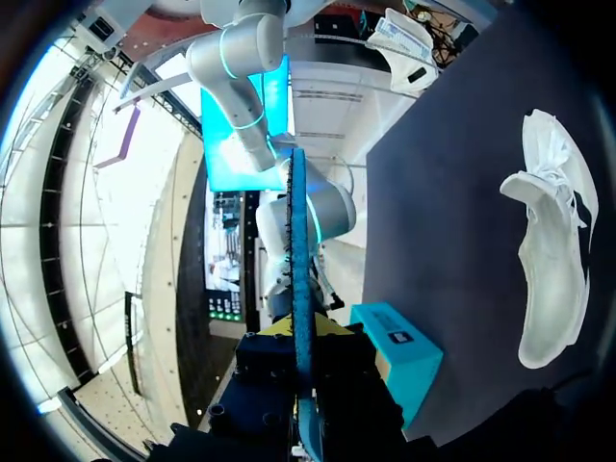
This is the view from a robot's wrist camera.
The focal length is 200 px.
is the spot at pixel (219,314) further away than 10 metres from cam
No

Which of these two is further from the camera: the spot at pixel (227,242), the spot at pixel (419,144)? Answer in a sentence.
Between the spot at pixel (227,242) and the spot at pixel (419,144), the object deeper in the scene is the spot at pixel (227,242).

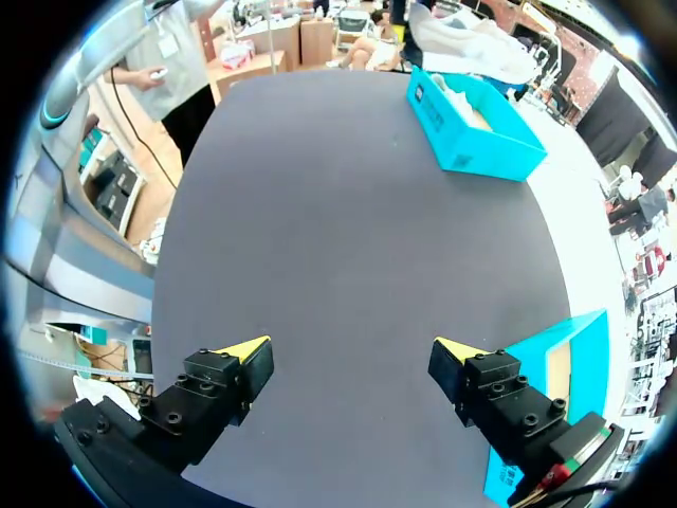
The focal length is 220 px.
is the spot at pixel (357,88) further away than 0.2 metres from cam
Yes

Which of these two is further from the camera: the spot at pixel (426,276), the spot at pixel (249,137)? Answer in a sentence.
Between the spot at pixel (426,276) and the spot at pixel (249,137), the object deeper in the scene is the spot at pixel (249,137).

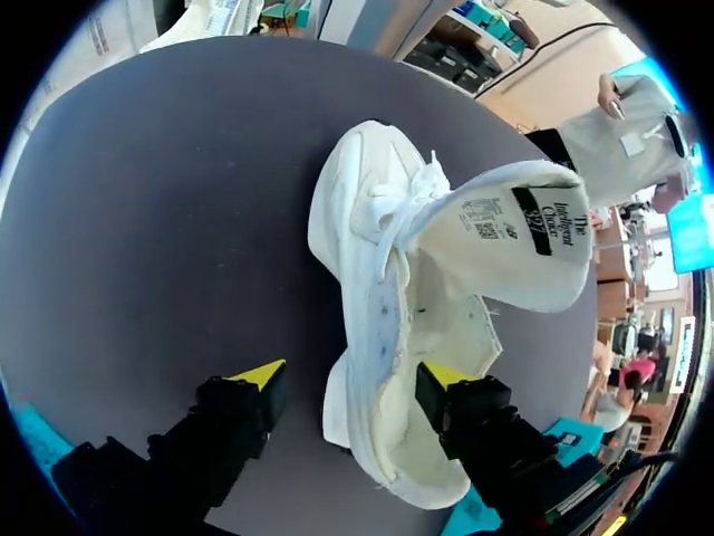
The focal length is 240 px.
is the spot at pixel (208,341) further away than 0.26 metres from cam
No

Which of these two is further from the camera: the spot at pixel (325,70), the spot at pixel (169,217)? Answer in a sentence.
Between the spot at pixel (325,70) and the spot at pixel (169,217), the object deeper in the scene is the spot at pixel (325,70).

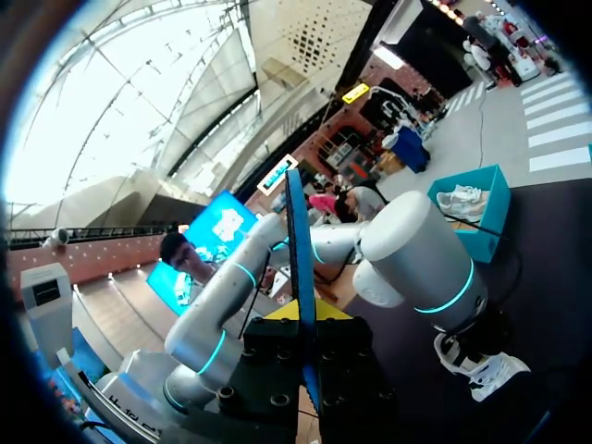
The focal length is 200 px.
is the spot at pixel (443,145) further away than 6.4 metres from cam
No

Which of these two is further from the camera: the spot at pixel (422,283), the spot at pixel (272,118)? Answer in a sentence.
Between the spot at pixel (422,283) and the spot at pixel (272,118), the object deeper in the scene is the spot at pixel (272,118).

